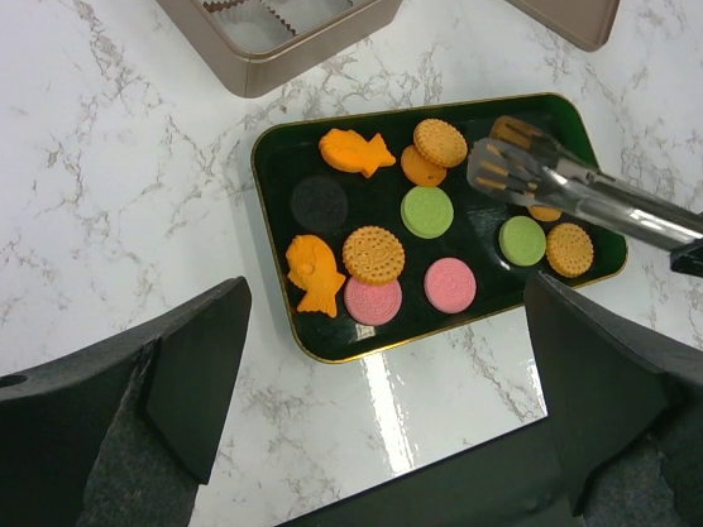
<question>Give me the range from the camera to the round black cookie at 320,205.
(a) 19.3 cm (b) 142.9 cm (c) 73.3 cm (d) 37.6 cm</question>
<answer>(d)</answer>
<question>Looking at the gripper, is the round black cookie at 320,205 off to its left or its right?
(a) left (b) right</question>
<answer>(a)</answer>
<question>How far off are the gripper fingertips from the orange cookie at 424,173?
(a) 49.9 cm (b) 7.8 cm (c) 26.9 cm (d) 14.5 cm</question>
<answer>(c)</answer>
<question>Would a 13 cm advance of the TCP along its approach vector fall short of the black tray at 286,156?
(a) No (b) Yes</question>
<answer>(b)</answer>
<question>Quick one: is the black tray leftward of the tool tip?
(a) No (b) Yes</question>
<answer>(b)</answer>
